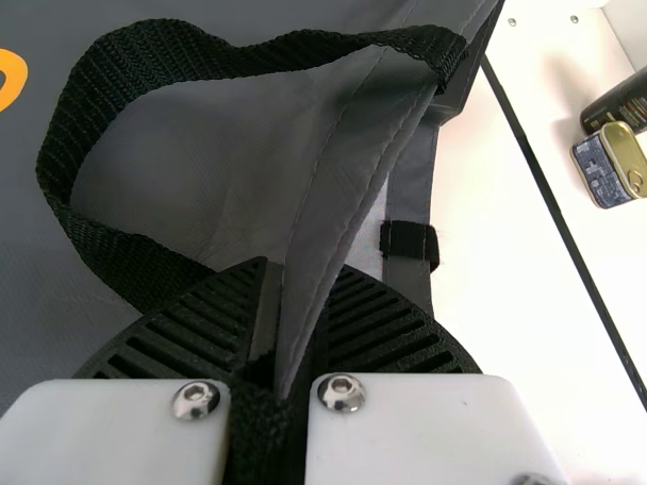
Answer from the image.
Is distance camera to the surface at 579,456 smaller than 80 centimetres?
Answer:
yes
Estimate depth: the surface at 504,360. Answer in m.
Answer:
roughly 0.398 metres
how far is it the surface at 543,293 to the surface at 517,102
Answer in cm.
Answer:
roughly 23.9 centimetres
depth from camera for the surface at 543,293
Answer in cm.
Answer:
roughly 43.6 centimetres
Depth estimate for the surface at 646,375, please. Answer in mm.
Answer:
roughly 460 millimetres
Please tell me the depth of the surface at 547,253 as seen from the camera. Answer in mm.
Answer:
roughly 453 millimetres
